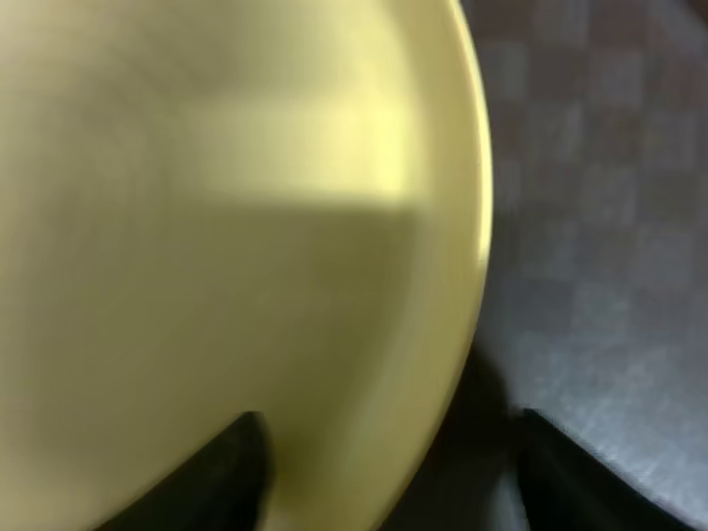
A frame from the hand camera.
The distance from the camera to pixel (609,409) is 10 cm.
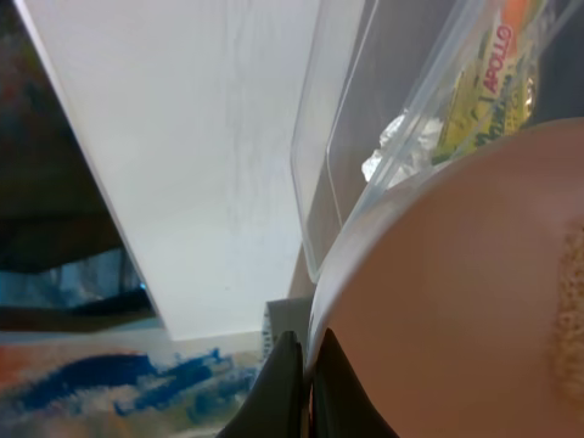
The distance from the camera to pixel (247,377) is 124 cm.
